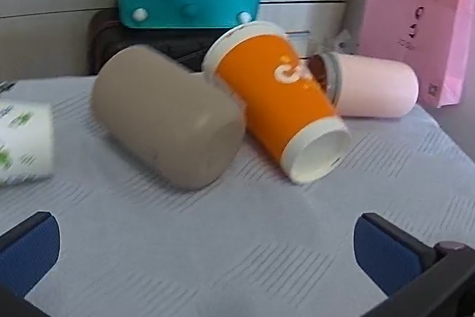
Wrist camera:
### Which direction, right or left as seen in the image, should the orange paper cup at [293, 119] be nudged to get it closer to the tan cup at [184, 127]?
left

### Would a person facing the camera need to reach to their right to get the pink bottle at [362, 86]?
no

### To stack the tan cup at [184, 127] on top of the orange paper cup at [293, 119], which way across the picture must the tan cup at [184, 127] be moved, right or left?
right

